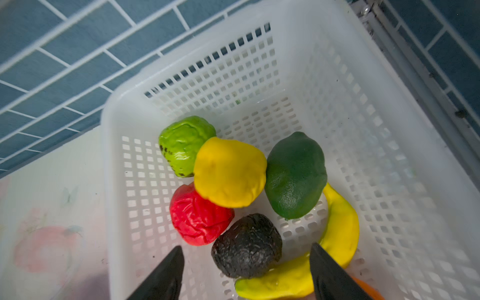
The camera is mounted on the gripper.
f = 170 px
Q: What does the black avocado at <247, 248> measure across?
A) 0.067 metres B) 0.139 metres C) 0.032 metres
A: A
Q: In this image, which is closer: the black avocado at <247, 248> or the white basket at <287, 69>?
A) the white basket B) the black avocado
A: B
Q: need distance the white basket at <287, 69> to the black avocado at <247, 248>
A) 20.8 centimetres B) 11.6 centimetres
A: A
